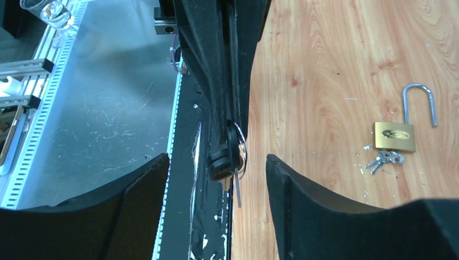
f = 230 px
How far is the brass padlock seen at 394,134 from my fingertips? 35.1 cm.
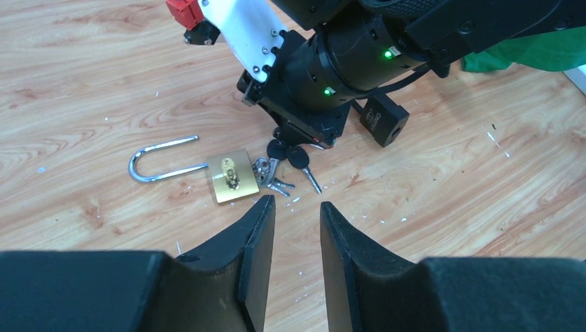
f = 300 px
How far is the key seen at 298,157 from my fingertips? 20.0 cm.
